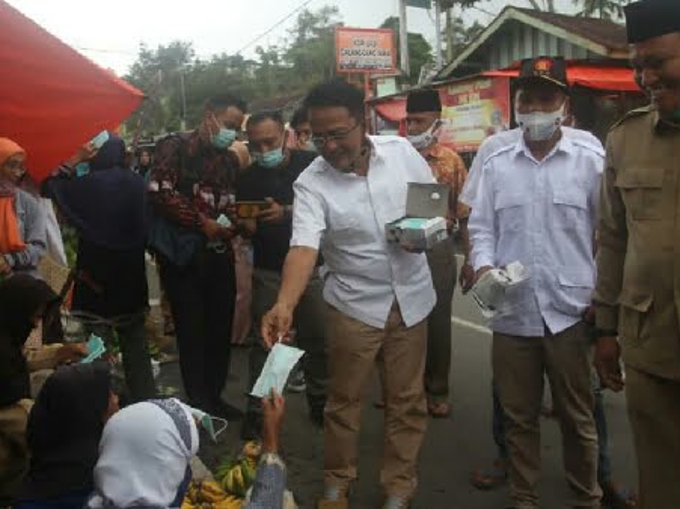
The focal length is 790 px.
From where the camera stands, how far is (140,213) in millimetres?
4939

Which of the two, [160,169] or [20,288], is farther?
[160,169]

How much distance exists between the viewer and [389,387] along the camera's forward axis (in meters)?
3.70

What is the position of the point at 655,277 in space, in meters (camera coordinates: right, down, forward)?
(1.02, 0.08, 2.61)

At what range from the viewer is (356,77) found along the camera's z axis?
30.7 metres

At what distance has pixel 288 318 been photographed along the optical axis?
3146mm

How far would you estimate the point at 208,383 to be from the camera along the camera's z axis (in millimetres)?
5082

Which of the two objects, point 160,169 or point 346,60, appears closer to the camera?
point 160,169

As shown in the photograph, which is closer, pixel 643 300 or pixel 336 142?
pixel 643 300

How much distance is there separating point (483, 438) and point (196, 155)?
2440 mm

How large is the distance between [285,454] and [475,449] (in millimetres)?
1097

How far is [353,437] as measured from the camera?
12.0 ft

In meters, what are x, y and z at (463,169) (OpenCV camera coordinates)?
(0.84, -0.58, 5.42)

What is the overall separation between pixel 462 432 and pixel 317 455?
3.01 ft

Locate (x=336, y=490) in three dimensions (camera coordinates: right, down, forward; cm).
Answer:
(-1, 110, 369)

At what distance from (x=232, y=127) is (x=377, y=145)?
60.2 inches

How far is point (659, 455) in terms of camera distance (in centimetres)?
272

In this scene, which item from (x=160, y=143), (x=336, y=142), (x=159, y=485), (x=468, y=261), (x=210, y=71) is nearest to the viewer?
(x=159, y=485)

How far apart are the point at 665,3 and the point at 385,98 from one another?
17.5m

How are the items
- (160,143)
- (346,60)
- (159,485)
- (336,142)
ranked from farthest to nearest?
(346,60), (160,143), (336,142), (159,485)

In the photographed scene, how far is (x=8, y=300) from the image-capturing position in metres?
3.75

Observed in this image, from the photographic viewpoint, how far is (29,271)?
4.85 metres

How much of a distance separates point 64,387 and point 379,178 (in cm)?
165
